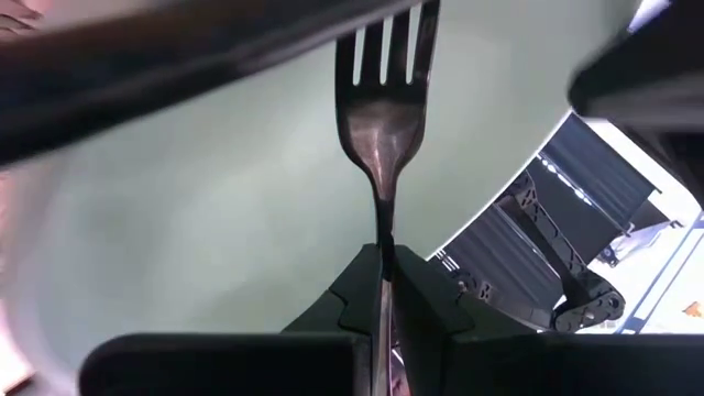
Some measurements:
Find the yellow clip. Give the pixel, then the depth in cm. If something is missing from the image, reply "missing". missing
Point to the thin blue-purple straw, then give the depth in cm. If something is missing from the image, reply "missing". missing
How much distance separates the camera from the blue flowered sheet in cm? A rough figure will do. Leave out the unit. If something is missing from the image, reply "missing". missing
